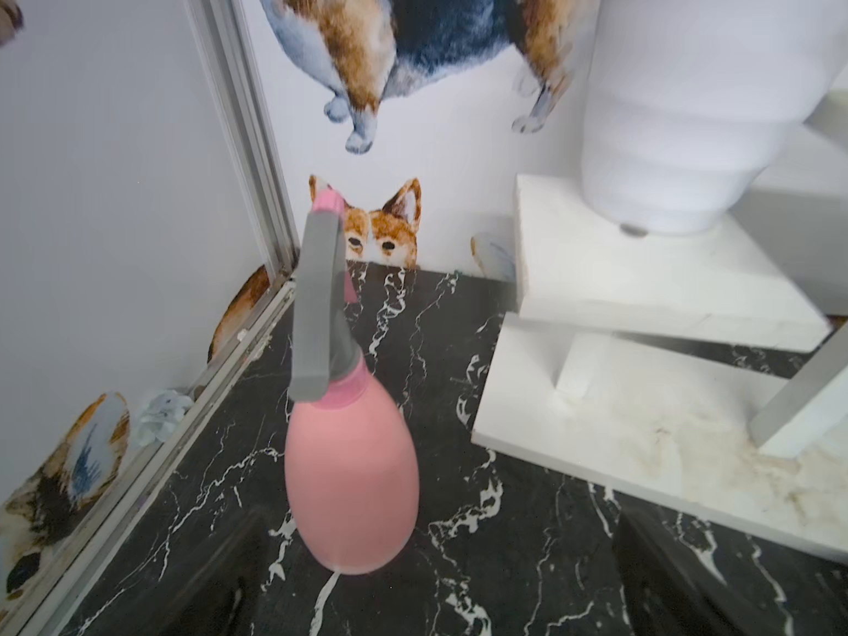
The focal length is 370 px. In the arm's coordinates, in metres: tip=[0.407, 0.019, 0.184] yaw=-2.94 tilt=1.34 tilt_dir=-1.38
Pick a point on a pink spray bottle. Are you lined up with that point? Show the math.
Pink spray bottle: pixel (351, 474)
Spot straight below the gripper: below the picture
Gap right in the picture: about -0.041 m
Gap up in the picture: about 0.049 m
Picture right, in the arm's axes = (cos(yaw), sin(yaw)) = (cos(-2.94), sin(-2.94)) = (-0.980, -0.200)
Picture up, in the arm's axes = (-sin(yaw), cos(yaw)) = (0.200, -0.980)
Move = gap right * picture right + gap up * picture up = -0.041 * (-0.980, -0.200) + 0.049 * (0.200, -0.980) = (0.050, -0.040) m
Goal = tip + move = (0.407, 0.019) + (0.050, -0.040) = (0.457, -0.021) m
Length of the move = sqrt(0.050^2 + (-0.040)^2) = 0.064 m
Lined up (within 0.02 m)? 0.064 >= 0.02, so no
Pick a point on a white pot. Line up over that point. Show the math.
White pot: pixel (684, 114)
Spot straight below the gripper: below the picture
Gap right in the picture: about 0.115 m
Gap up in the picture: about 0.154 m
Picture right, in the arm's axes = (cos(yaw), sin(yaw)) = (cos(-2.94), sin(-2.94)) = (-0.980, -0.200)
Picture up, in the arm's axes = (-sin(yaw), cos(yaw)) = (0.200, -0.980)
Move = gap right * picture right + gap up * picture up = 0.115 * (-0.980, -0.200) + 0.154 * (0.200, -0.980) = (-0.082, -0.174) m
Goal = tip + move = (0.407, 0.019) + (-0.082, -0.174) = (0.325, -0.155) m
Length of the move = sqrt((-0.082)^2 + (-0.174)^2) = 0.192 m
Already lined up (within 0.02 m)? 0.192 >= 0.02, so no
